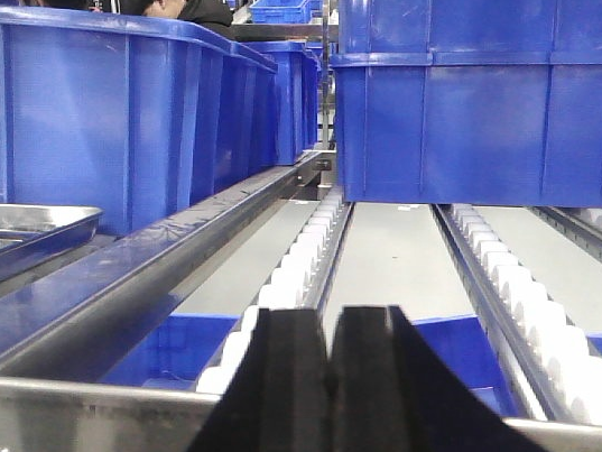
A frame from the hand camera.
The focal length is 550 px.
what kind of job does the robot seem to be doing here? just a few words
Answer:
probably handling bins on a rack
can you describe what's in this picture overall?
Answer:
it's a close view along a metal rack fitted with rows of white rollers. blue plastic bins sit on and around the rack, with some dark material poking out of one at the upper left. the dark, blurry fingers of a gripper show at the bottom.
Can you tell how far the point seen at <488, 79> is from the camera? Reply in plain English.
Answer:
The picture puts the point seen at <488, 79> at a depth of 59.1 cm.
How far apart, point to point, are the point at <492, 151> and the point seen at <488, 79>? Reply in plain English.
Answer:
The Euclidean distance from the point at <492, 151> to the point seen at <488, 79> measures 8.1 cm.
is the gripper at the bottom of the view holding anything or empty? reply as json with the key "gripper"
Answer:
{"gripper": "empty"}
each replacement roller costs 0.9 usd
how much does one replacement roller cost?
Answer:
one replacement roller costs 0.9 usd.
